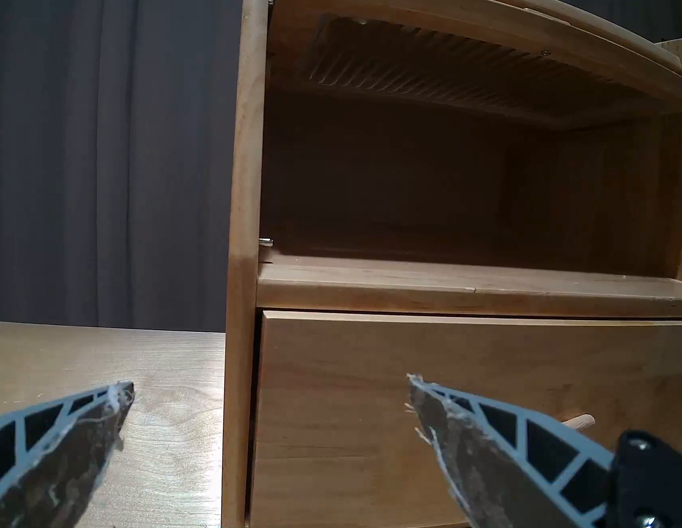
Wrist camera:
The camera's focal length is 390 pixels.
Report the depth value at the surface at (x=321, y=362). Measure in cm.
18.9 cm.

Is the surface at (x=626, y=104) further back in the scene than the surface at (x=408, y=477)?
Yep.

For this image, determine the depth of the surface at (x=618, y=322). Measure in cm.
23.4 cm.

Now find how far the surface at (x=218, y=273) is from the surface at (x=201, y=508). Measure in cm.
78.0 cm.

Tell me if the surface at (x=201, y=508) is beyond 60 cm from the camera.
Nope.

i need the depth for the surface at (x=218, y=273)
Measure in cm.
97.2 cm.

